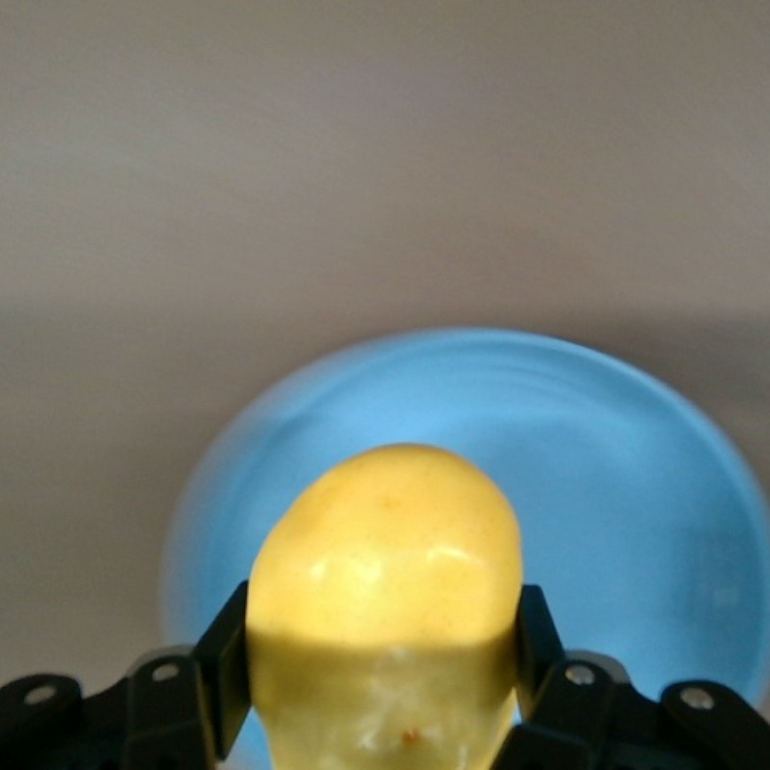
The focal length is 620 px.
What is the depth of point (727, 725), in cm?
9.8
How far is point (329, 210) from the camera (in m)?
0.206
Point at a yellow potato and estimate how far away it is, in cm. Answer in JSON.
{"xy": [387, 576], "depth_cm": 12.6}
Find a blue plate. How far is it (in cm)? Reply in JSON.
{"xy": [650, 533], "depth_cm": 21.2}
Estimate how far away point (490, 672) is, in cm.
13.0
